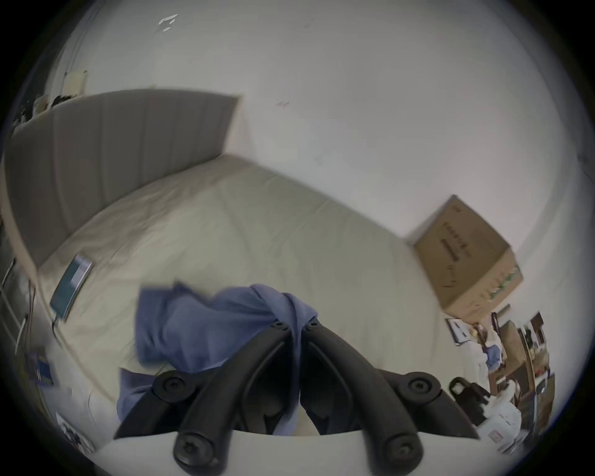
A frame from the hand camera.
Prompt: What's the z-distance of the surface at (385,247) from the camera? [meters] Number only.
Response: 0.920

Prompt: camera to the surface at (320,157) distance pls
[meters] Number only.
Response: 0.965

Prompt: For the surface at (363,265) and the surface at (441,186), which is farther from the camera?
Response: surface at (441,186)

